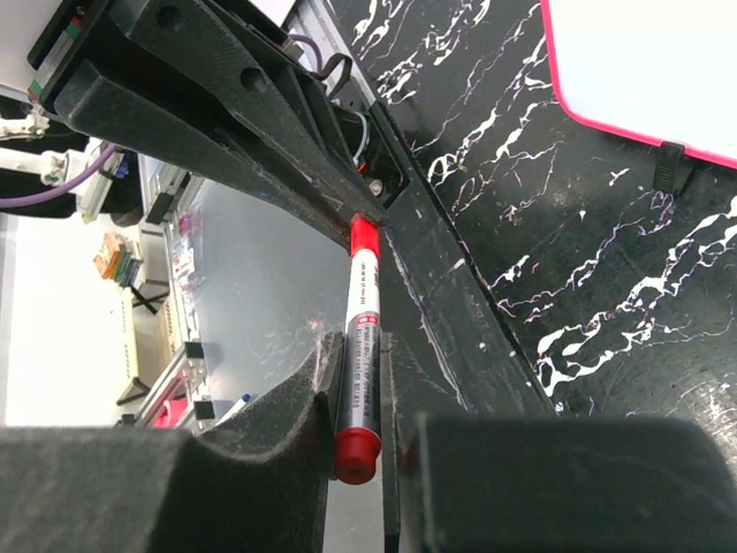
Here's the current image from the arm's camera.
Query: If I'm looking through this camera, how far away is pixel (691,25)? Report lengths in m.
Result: approximately 0.243 m
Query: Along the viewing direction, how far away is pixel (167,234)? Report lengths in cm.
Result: approximately 104.0 cm
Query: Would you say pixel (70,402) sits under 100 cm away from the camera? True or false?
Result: false
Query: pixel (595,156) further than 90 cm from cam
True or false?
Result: false
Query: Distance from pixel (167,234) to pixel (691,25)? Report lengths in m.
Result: approximately 0.983 m
